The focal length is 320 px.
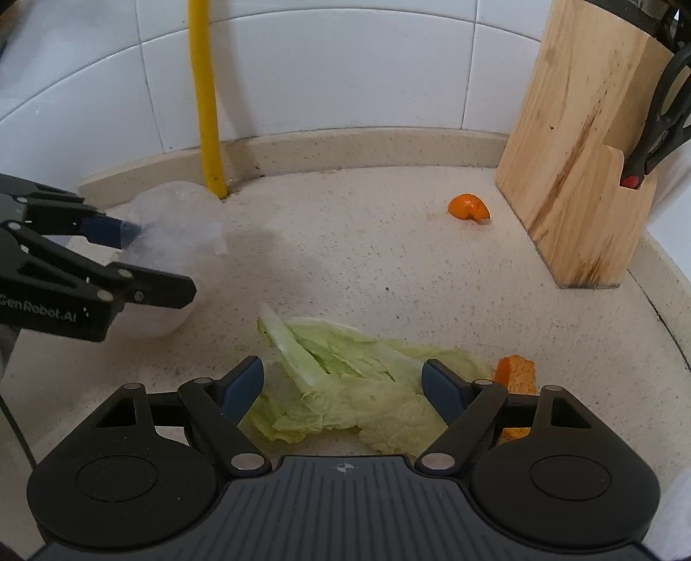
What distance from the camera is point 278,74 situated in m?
0.244

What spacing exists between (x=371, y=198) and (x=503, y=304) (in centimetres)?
14.5

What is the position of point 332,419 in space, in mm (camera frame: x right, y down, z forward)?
(-6, 56, 135)

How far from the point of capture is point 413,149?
0.307 meters

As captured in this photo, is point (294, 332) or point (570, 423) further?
point (294, 332)

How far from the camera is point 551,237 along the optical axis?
20.5cm

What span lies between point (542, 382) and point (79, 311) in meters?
0.218

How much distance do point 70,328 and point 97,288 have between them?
19mm

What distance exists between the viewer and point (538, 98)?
0.620ft

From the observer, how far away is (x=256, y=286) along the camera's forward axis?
7.98 inches

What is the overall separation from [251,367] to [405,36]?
0.995ft

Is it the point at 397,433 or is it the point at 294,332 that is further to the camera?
the point at 294,332

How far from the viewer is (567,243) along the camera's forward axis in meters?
0.188

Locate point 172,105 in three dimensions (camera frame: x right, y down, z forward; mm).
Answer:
(-168, -183, 242)

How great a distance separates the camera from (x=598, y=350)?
0.162m

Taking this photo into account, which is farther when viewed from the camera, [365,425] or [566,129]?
[566,129]

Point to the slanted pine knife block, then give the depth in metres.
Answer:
(579,164), 0.161 metres

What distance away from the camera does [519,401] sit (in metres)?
0.081
